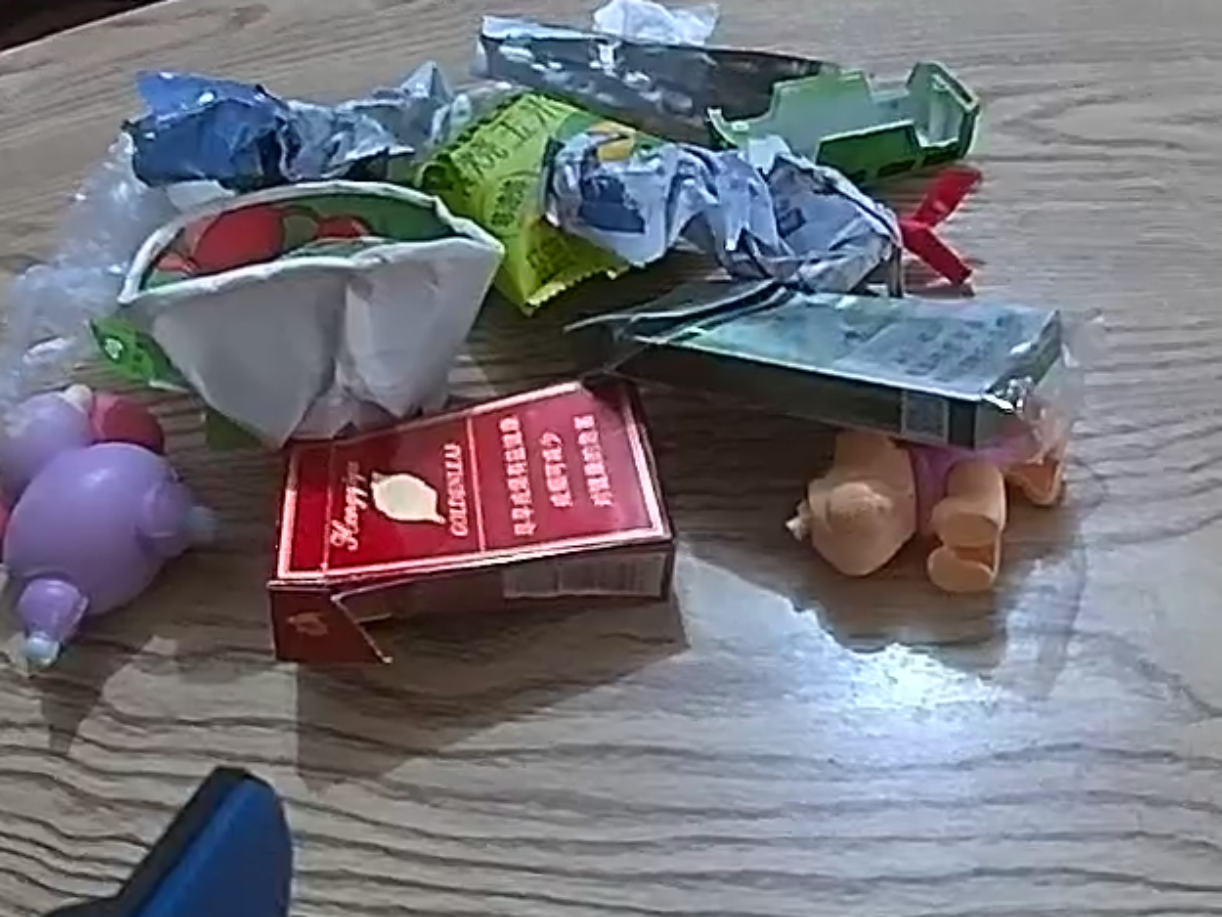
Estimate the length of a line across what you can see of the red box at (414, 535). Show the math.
Physical size ~ 8.5 cm
Opposite edges: (277, 567), (656, 480)
Size in the image = sqrt((656 - 277)**2 + (567 - 480)**2) = 389 px
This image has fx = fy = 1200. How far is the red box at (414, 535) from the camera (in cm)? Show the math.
Depth = focal length * physical size / size in the image = 1200 * 8.5 / 389 = 26.2 cm
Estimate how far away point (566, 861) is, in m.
0.228
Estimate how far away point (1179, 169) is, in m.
0.348
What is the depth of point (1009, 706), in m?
0.241
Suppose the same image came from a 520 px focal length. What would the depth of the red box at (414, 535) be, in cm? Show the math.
Depth = focal length * physical size / size in the image = 520 * 8.5 / 389 = 11.4 cm
